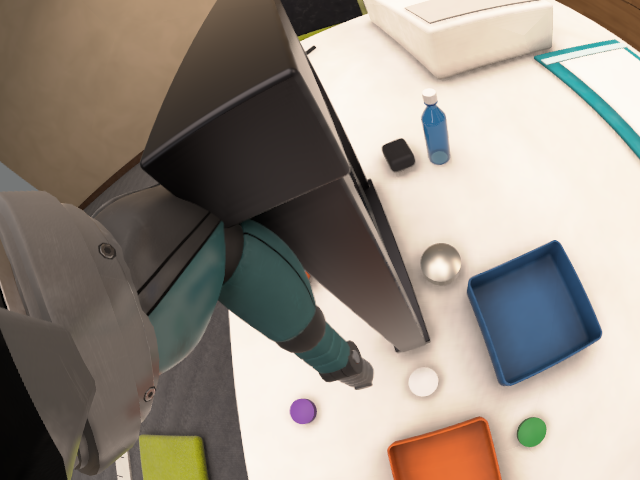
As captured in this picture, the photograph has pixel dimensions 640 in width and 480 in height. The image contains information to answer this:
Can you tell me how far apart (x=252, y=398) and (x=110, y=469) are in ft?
6.573

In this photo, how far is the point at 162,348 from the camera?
0.058 m

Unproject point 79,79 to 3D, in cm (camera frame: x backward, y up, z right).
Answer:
(-193.4, 151.8, -227.5)

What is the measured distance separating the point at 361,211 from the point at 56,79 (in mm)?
3423

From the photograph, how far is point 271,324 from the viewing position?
99 millimetres

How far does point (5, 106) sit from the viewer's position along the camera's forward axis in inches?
67.75

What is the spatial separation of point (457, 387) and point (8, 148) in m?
4.453

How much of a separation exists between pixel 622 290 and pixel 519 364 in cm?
20.5

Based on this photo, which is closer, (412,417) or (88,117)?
(412,417)

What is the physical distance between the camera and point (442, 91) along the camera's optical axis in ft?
1.938

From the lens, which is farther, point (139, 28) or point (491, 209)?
point (139, 28)

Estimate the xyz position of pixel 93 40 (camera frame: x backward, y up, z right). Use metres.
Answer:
(-1.702, 1.741, -1.977)

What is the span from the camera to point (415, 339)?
1.079 ft

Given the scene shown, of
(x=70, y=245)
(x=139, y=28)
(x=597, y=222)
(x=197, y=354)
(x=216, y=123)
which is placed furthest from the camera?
(x=139, y=28)

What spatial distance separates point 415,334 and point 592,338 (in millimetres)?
258

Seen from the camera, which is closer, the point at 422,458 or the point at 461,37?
the point at 422,458

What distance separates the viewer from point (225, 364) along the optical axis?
4.384 ft

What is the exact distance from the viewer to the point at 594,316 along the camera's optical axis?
0.260m

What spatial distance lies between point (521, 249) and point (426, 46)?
486mm

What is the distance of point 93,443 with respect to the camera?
1.25 inches

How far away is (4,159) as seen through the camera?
7.125 ft

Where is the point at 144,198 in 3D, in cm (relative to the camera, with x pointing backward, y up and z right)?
(-6.8, 1.1, -4.5)

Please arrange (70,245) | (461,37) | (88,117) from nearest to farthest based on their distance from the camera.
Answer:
(70,245)
(461,37)
(88,117)
